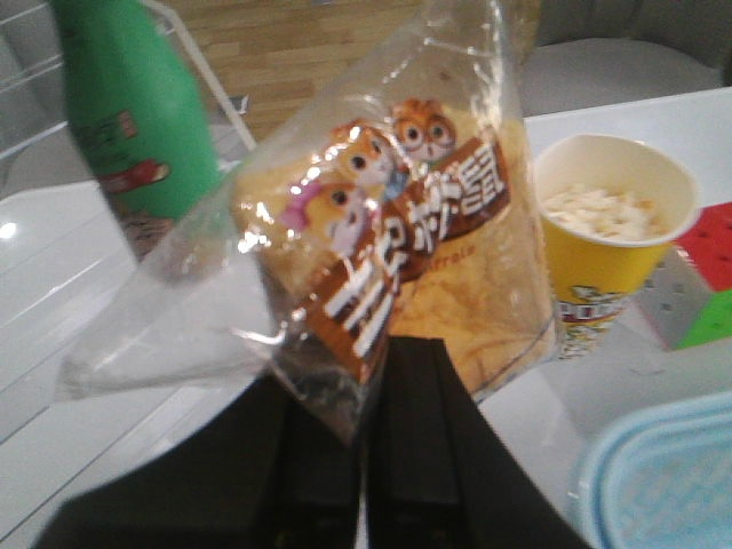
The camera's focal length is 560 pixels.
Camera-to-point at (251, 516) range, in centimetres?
About 6.3 centimeters.

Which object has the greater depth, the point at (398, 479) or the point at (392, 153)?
The point at (392, 153).

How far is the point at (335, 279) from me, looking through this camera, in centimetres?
About 9.3 centimeters.

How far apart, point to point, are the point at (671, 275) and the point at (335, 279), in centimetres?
About 48.4 centimeters.

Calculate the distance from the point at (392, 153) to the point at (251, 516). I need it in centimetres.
About 6.8 centimeters.

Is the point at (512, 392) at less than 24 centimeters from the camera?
No.

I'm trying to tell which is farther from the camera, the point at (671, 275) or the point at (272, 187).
The point at (671, 275).

